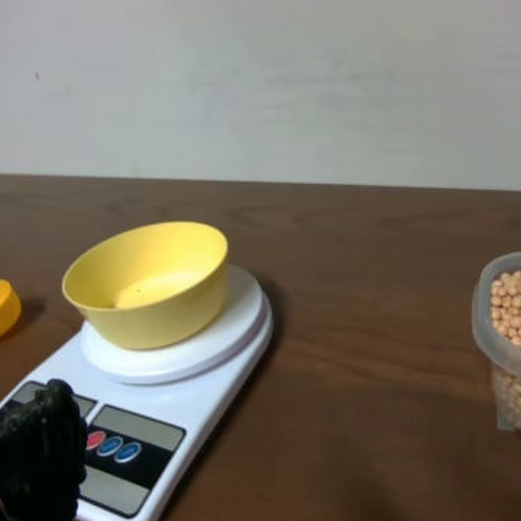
Q1. If one sentence says the scale @ (154, 395) is not left of centre and another says the scale @ (154, 395) is not right of centre, which sentence is correct, the first or the second?
A1. The second

Q2. To push the blue button @ (130, 449) off the nearer of the photo's left and right edges, which side of it do I poke, left or right?
A2. Right

